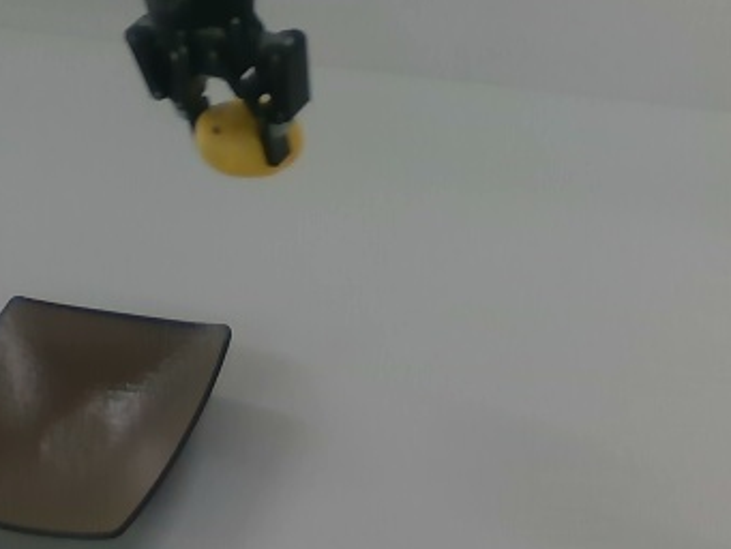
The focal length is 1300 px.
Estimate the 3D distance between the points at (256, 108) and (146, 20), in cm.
10.5
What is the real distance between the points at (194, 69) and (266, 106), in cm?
6.0
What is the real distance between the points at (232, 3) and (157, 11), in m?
0.050
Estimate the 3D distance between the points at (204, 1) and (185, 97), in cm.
11.0
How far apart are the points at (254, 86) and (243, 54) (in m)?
0.026
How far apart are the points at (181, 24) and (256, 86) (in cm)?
7.2
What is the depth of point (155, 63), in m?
0.924
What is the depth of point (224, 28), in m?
0.858
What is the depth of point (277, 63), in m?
0.846
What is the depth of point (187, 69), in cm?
89.4
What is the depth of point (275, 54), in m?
0.841
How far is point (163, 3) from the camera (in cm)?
83.7
